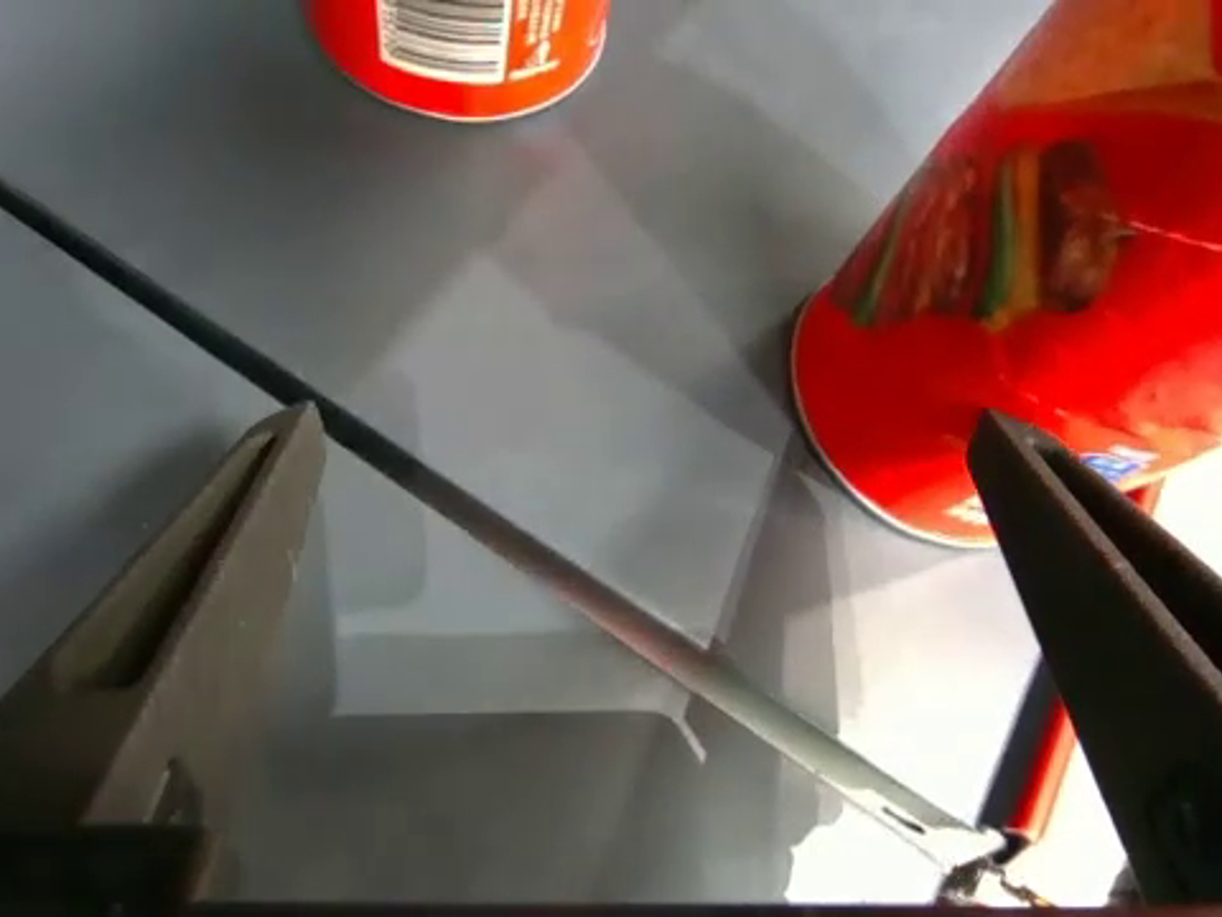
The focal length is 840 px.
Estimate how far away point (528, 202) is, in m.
0.182
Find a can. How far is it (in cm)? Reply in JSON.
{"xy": [464, 59], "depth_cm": 16.8}
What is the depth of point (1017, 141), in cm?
11.1
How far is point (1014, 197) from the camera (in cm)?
11.1
